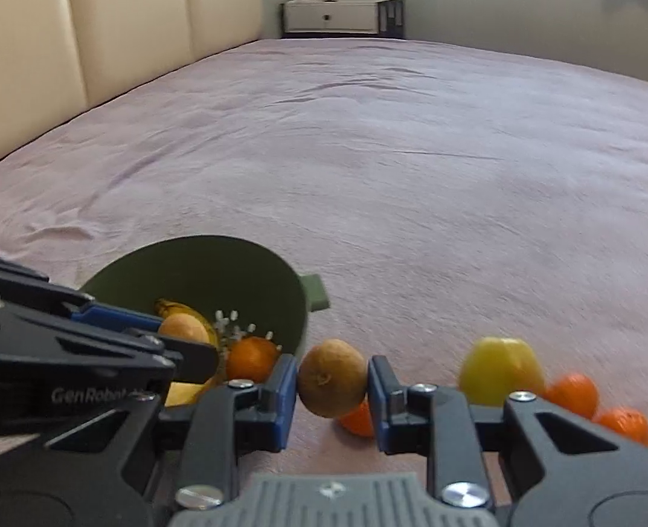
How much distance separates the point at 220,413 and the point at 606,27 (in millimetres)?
2310

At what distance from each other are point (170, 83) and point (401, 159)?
0.836m

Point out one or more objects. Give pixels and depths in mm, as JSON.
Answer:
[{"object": "white nightstand", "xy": [340, 14], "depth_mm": 1783}, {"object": "bowl", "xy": [243, 268], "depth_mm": 370}, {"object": "cream padded headboard", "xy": [68, 28], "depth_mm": 894}]

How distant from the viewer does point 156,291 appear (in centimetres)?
37.8

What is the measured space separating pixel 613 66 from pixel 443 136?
1.670 metres

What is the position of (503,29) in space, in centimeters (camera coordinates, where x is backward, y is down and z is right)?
(-183.6, -112.1, 85.6)

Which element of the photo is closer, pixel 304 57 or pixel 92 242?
pixel 92 242

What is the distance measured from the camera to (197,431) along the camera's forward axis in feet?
0.255

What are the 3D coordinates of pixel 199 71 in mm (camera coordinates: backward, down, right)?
(-1269, -590, -385)

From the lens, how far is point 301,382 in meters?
0.130

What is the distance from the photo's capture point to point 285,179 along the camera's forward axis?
0.622 meters

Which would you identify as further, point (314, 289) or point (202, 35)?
point (202, 35)

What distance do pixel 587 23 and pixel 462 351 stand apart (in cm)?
207.5

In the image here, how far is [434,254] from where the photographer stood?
0.462 metres

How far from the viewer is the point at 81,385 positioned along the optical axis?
0.093 metres

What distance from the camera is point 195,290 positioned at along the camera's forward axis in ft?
1.277

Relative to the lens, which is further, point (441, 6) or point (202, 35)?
point (441, 6)

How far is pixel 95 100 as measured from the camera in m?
1.056
